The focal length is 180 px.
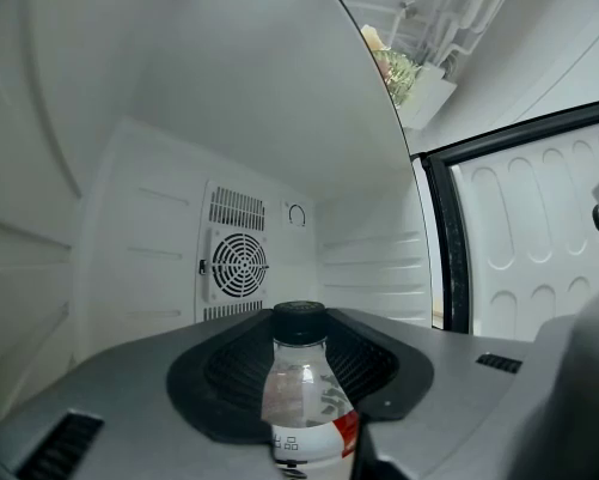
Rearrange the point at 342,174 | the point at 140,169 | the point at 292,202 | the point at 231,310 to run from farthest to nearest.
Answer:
1. the point at 292,202
2. the point at 342,174
3. the point at 231,310
4. the point at 140,169

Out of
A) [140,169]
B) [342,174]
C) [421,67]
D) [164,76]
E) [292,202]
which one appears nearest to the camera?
[164,76]

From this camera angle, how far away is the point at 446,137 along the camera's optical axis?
1.831m

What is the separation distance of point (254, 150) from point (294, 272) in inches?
8.18

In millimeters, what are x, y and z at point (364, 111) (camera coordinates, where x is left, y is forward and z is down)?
(-64, 146, -126)

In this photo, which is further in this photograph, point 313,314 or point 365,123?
point 365,123

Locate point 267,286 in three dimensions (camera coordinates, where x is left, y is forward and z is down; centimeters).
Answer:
(4.7, 26.2, 6.9)

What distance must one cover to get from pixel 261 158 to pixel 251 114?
0.253 feet

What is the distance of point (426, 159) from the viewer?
244mm

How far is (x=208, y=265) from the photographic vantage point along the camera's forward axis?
19.9 cm

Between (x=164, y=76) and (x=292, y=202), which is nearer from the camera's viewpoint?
(x=164, y=76)

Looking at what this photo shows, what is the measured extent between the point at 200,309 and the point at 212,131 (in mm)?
199

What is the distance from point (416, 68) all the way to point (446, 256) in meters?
2.296

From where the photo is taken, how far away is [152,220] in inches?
6.05

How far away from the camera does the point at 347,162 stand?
0.236 meters

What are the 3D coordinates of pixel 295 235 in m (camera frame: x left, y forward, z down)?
(0.007, 0.330, -0.009)

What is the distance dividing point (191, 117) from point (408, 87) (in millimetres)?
2469

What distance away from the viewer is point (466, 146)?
0.629 ft

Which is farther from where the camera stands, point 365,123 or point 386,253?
point 386,253

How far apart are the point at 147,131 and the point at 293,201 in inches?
9.84

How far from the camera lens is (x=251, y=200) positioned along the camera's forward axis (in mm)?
259

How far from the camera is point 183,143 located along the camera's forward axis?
175 mm

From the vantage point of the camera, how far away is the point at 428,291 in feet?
0.767
